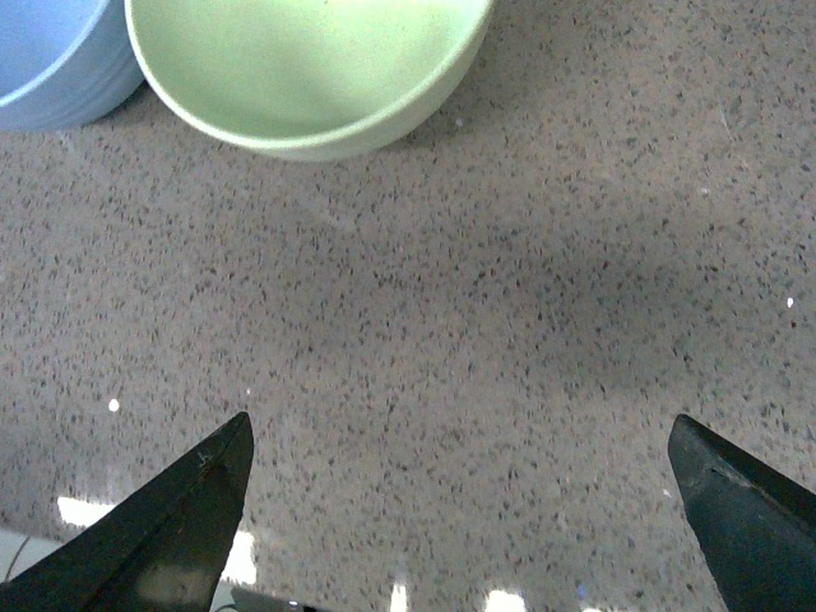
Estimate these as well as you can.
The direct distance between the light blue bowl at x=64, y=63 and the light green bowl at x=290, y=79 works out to 3.3 inches.
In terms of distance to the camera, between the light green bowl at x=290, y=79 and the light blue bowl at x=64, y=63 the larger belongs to the light green bowl.
